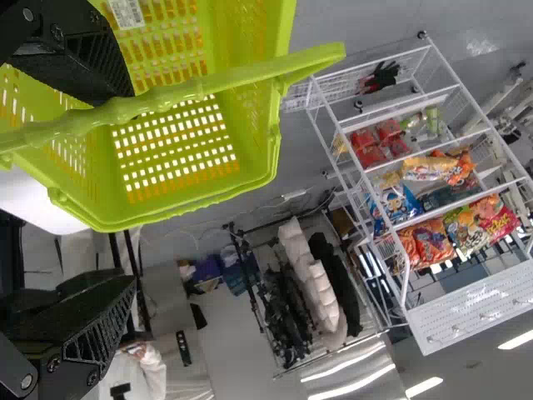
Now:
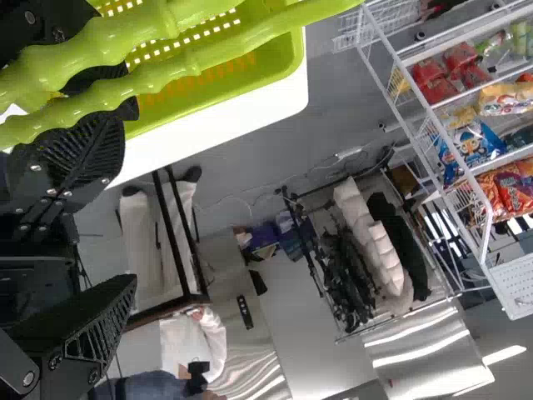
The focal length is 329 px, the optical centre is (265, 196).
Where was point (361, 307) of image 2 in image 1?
[299, 342]
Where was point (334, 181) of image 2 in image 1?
[279, 219]
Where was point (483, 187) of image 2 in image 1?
[403, 240]
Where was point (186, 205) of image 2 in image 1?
[134, 237]
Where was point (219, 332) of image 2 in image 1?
[159, 369]
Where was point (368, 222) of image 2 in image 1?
[309, 261]
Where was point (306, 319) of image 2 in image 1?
[244, 355]
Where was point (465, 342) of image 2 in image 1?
[392, 376]
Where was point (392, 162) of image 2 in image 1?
[332, 205]
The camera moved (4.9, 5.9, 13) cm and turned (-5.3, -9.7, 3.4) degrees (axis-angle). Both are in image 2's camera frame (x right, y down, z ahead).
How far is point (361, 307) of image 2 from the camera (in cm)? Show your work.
Same point in image 1: (299, 342)
Lens distortion: small
With the camera's turn undone = (299, 342) rotated by (5.3, 9.7, -3.4) degrees = (362, 307)
Disparity in x = 362 - 361 = 1 px, too small to triangulate
Depth by eye ≈ 287.5 cm
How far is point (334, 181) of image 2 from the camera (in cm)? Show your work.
Same point in image 1: (279, 219)
Lens distortion: small
With the camera's turn undone = (279, 219) rotated by (5.3, 9.7, -3.4) degrees = (336, 186)
Disparity in y = 186 - 181 = 5 px, too small to triangulate
Depth by eye ≈ 367.8 cm
